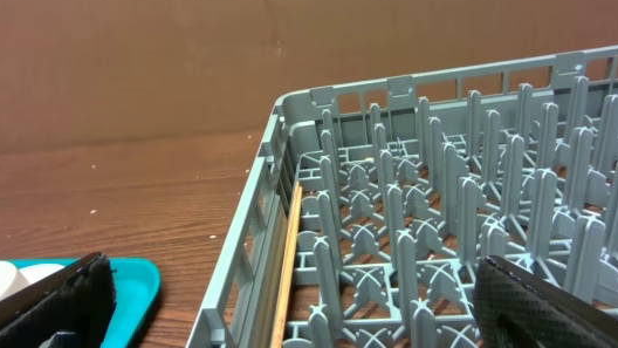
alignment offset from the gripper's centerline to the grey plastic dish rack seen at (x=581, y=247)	7.1 inches to the right, 3.6 inches down
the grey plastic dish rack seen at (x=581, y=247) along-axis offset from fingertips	4.5 inches
